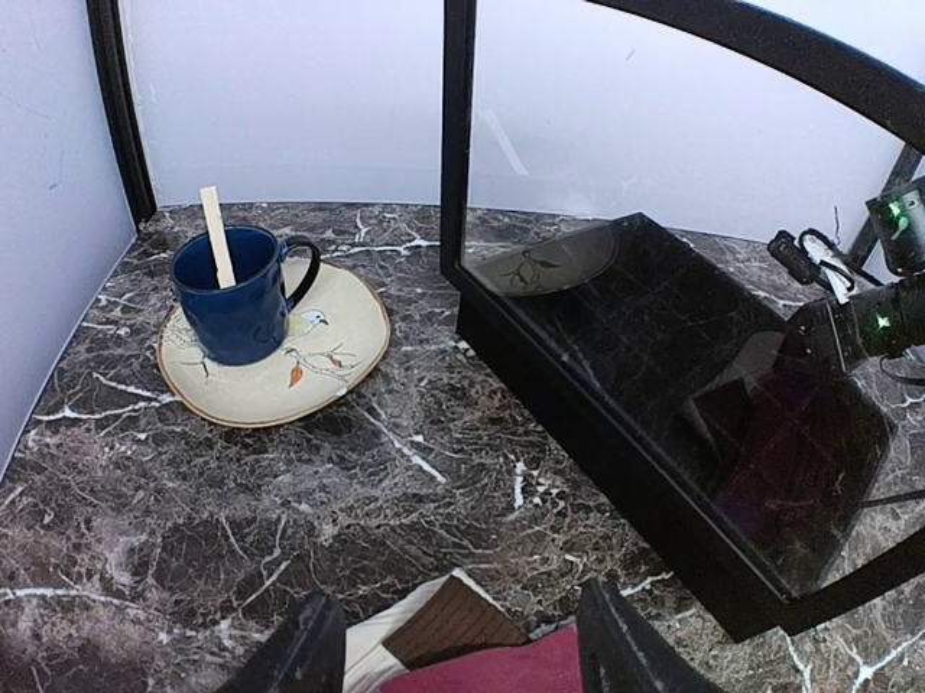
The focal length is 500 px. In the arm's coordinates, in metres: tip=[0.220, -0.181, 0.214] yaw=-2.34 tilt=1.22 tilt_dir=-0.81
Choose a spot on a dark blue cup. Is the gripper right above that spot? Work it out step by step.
Dark blue cup: pixel (239, 321)
Going straight down, the gripper lands: below the picture
Error right in the picture: about -0.142 m
Error up in the picture: about 0.233 m
Picture right, in the arm's axes = (cos(yaw), sin(yaw)) = (cos(-2.34), sin(-2.34)) = (-0.696, -0.718)
Picture up, in the arm's axes = (-sin(yaw), cos(yaw)) = (0.718, -0.696)
Move = error right * picture right + error up * picture up = -0.142 * (-0.696, -0.718) + 0.233 * (0.718, -0.696) = (0.266, -0.060) m
New position = tip + move = (0.220, -0.181) + (0.266, -0.060) = (0.486, -0.241) m
Length of the move = sqrt(0.266^2 + (-0.060)^2) = 0.273 m
Lined up (within 0.02 m)? 0.273 >= 0.02, so no
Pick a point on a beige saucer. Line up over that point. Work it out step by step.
Beige saucer: pixel (336, 342)
Going straight down, the gripper lands: below the picture
Error right in the picture: about -0.076 m
Error up in the picture: about 0.270 m
Picture right, in the arm's axes = (cos(yaw), sin(yaw)) = (cos(-2.34), sin(-2.34)) = (-0.696, -0.718)
Picture up, in the arm's axes = (-sin(yaw), cos(yaw)) = (0.718, -0.696)
Move = error right * picture right + error up * picture up = -0.076 * (-0.696, -0.718) + 0.270 * (0.718, -0.696) = (0.247, -0.133) m
New position = tip + move = (0.220, -0.181) + (0.247, -0.133) = (0.467, -0.314) m
Length of the move = sqrt(0.247^2 + (-0.133)^2) = 0.281 m
Lined up before moving (within 0.02 m)? 0.281 >= 0.02, so no
